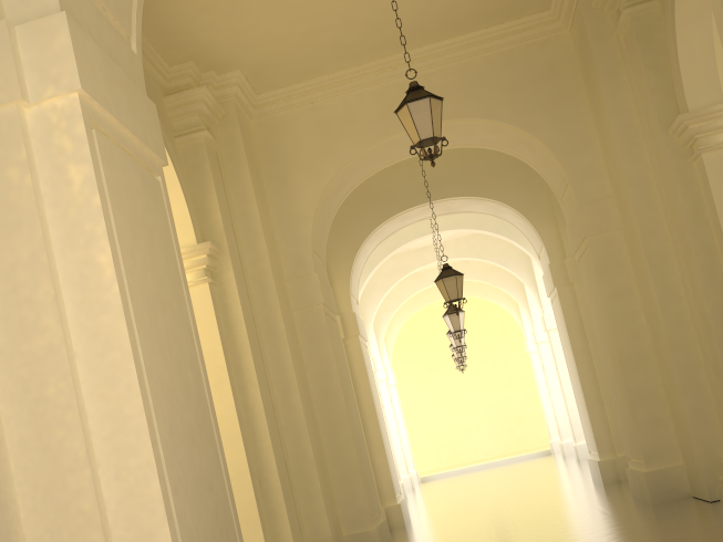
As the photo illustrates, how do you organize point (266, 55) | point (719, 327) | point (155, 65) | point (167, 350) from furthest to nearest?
point (266, 55), point (155, 65), point (719, 327), point (167, 350)

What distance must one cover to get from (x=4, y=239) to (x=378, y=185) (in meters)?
13.6

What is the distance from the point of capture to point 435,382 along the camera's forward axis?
129 ft

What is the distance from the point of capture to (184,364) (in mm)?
5654

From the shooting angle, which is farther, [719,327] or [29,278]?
[719,327]

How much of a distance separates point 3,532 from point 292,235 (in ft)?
30.7

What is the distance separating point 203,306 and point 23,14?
6.47 metres

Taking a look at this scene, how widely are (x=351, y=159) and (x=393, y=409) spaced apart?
17592 mm

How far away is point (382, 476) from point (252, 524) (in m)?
6.69

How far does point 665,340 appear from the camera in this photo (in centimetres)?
1192

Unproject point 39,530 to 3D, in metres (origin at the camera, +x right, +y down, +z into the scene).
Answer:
(-1.58, 1.27, 4.57)

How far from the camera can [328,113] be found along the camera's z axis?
45.2 ft

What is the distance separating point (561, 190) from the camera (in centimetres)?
1405

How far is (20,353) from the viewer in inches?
186

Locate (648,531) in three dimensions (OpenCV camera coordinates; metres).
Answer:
(3.00, 2.74, 10.17)

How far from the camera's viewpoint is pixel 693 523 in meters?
10.0

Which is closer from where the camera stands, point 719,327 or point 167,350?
point 167,350

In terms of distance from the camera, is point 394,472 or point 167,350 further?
point 394,472

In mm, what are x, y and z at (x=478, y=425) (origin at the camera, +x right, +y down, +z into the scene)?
(4712, 6227, 39007)

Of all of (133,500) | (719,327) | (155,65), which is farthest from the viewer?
(155,65)

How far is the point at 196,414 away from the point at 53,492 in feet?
3.92

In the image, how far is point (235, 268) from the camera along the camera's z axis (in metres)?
11.9

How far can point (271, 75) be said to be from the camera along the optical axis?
13205 millimetres
